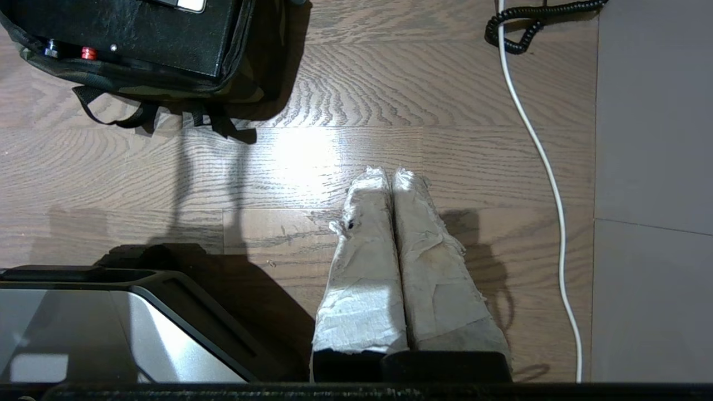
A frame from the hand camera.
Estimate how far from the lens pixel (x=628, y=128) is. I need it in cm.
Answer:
49.3 centimeters.
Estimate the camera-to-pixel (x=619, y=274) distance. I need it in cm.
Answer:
51.6 centimeters.
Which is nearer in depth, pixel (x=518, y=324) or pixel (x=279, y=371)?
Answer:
Pixel (x=279, y=371).
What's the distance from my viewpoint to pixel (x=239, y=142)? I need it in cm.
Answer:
57.8 centimeters.
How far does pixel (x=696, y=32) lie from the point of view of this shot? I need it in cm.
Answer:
39.0 centimeters.
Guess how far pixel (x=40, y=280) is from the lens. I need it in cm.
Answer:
40.1 centimeters.
